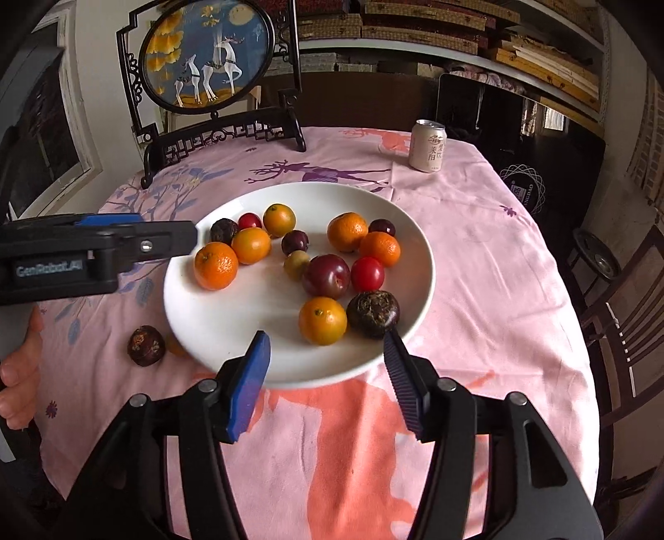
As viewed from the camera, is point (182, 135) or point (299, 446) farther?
point (182, 135)

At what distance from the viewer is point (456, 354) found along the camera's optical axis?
0.596ft

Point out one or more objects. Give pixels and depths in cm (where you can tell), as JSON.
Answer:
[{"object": "framed deer screen", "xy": [208, 62]}, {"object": "rough brown fruit", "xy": [374, 314], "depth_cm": 18.1}, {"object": "bench", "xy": [600, 253]}, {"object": "drink can", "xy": [428, 146], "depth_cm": 37.7}]

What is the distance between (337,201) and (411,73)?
1.054m

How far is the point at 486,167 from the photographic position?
0.433 m

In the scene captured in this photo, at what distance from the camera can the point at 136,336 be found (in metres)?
0.180

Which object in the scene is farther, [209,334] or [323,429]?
[209,334]

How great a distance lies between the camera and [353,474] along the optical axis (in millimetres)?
127

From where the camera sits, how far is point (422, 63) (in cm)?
82.6

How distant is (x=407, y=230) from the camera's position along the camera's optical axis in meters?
0.248

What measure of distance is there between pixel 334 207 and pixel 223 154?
1.240ft

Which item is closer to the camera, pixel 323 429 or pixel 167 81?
pixel 323 429

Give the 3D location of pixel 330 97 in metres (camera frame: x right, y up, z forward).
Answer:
(0.012, 0.793, 0.973)

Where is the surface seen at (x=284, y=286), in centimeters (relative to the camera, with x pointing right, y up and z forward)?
(-4.1, -1.4, 23.4)

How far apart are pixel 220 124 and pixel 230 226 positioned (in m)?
0.381

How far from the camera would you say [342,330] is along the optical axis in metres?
0.175

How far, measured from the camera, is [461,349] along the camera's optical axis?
18.3 centimetres

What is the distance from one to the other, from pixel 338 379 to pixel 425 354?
0.268ft
